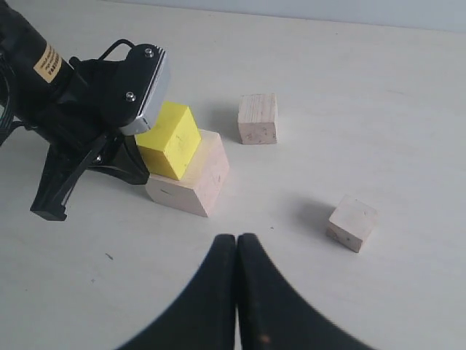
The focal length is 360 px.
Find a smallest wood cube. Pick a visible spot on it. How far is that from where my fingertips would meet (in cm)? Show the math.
Where the fingertips would meet: pixel (236, 261), depth ≈ 12.0 cm
Smallest wood cube: pixel (258, 109), depth ≈ 47.7 cm
Ahead = object depth - fingertip depth = 47.7 - 12.0 = 35.7 cm
Right of the fingertips ≈ 3.4 cm
Down from the fingertips ≈ -10.2 cm
Distance = √(ahead² + right² + down²) = √(35.7² + 3.4² + (-10.2)²) = 37.3 cm
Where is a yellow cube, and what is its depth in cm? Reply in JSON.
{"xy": [169, 145], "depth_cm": 35.9}
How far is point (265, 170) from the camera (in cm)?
48.1
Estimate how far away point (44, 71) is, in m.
0.258
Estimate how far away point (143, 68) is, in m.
0.278
